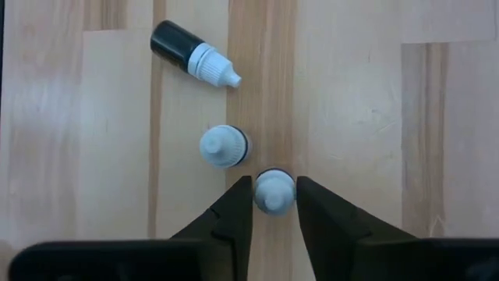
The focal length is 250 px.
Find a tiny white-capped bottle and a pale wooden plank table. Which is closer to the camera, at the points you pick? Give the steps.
Tiny white-capped bottle: at (274, 191), depth ≈ 9.7 cm
Pale wooden plank table: at (374, 117), depth ≈ 12.8 cm
Depths: 9.7 < 12.8
Closer: tiny white-capped bottle
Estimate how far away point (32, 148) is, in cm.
15.3
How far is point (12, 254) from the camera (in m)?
0.15
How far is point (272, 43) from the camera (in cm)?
13.6
